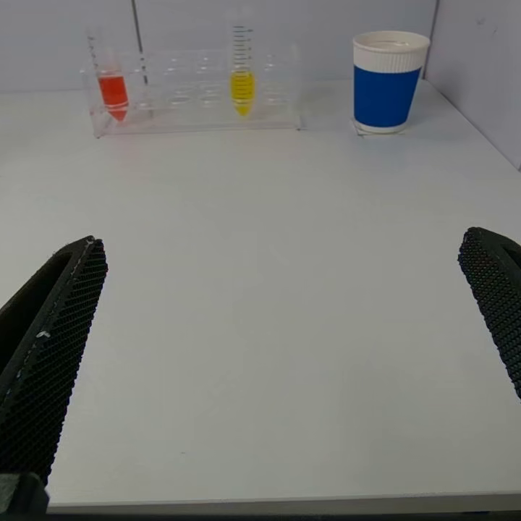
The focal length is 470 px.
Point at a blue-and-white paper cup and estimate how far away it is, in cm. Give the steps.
Position in the image: (389, 51)
Edge pixels: (391, 31), (391, 132)
Apparent size = 132 - 31 = 101 px
Real size ≈ 10.7 cm
Distance = focal length * real size / apparent size = 470 * 10.7 / 101 = 49.8 cm
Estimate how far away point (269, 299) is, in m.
0.315
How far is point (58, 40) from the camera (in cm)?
63.8
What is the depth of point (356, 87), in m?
0.504
